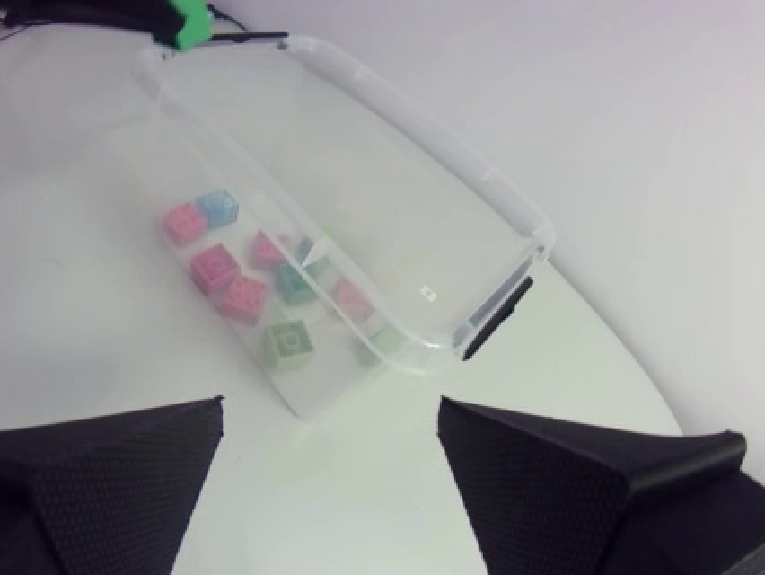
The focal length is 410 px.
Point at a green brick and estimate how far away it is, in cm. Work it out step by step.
Position in the image: (286, 335)
Edges: (265, 348), (309, 342)
Apparent span = sqrt((309 - 265)^2 + (348 - 342)^2) = 44 px
Actual span: about 3.8 cm
Depth = focal length * actual span / apparent span = 410 * 3.8 / 44 = 35.4 cm
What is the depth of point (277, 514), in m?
0.26
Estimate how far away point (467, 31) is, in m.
0.49
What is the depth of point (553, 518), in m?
0.06
